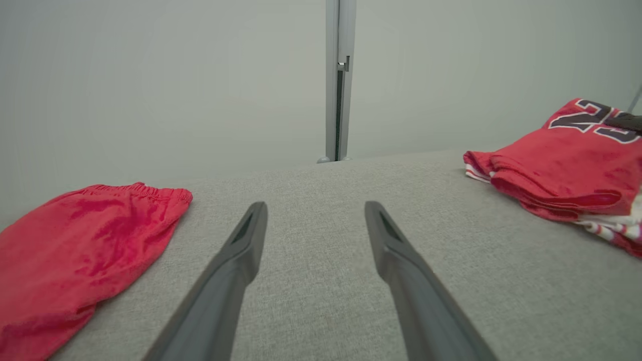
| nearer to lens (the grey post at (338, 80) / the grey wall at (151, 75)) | The grey wall. |
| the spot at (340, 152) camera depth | 733 millimeters. |
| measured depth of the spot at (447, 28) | 602 millimeters. |
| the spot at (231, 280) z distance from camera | 69 millimeters. |
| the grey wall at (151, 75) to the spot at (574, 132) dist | 752 millimeters. |
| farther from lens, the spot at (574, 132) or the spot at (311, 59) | The spot at (311, 59). |
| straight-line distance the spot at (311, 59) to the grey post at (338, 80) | 89 millimeters. |
